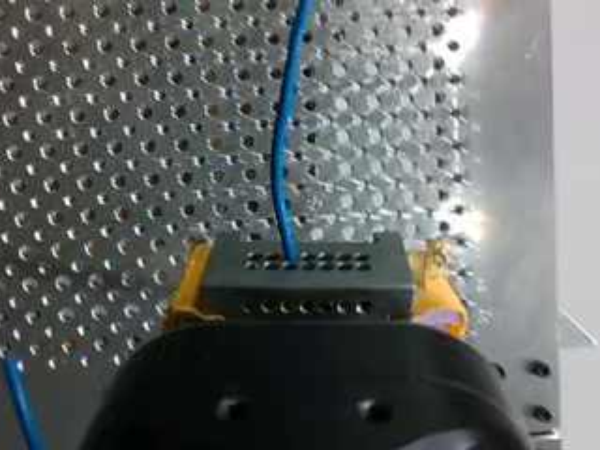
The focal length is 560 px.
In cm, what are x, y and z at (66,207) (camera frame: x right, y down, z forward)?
(-14.5, -1.1, 35.1)

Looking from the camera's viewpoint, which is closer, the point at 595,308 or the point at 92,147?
the point at 92,147

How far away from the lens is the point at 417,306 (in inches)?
4.67

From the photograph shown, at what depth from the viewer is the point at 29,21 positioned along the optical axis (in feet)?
1.123

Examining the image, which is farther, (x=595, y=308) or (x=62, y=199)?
(x=595, y=308)

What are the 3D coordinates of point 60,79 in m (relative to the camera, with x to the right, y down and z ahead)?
(-0.145, -0.088, 0.346)

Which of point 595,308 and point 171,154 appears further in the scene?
point 595,308

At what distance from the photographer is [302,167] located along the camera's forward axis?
35.6 centimetres

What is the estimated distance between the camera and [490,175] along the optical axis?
359 mm

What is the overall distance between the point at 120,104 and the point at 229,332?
0.294 meters

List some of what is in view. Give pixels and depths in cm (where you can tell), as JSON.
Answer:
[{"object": "blue cable", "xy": [280, 141]}, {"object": "dark grey connector", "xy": [308, 272], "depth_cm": 12.0}]

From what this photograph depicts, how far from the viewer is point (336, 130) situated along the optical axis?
35.6 cm

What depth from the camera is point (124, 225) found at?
1.159 ft

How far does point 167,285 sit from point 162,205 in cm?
5.1

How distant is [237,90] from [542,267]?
22.5 cm

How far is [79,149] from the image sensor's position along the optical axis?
352 mm

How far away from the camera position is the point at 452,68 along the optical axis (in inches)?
14.03

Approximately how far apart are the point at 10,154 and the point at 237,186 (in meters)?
0.139
